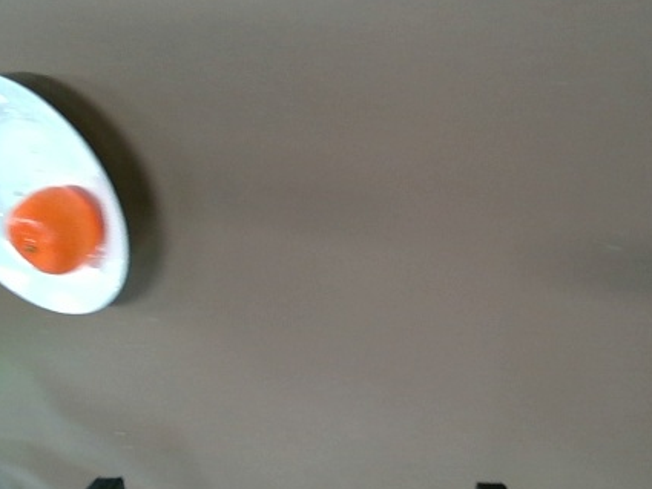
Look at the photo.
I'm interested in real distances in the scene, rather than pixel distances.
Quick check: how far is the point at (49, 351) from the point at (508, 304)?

It comes to 0.518 metres.

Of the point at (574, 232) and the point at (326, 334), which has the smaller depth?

Going with the point at (574, 232).

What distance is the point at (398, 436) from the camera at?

Around 0.503 metres.

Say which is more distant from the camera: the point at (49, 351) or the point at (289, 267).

The point at (49, 351) is further.

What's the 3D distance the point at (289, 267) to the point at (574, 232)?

Estimated: 0.213 metres.

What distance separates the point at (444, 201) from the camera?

0.390 metres or so.

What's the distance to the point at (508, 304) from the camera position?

Approximately 0.403 metres.

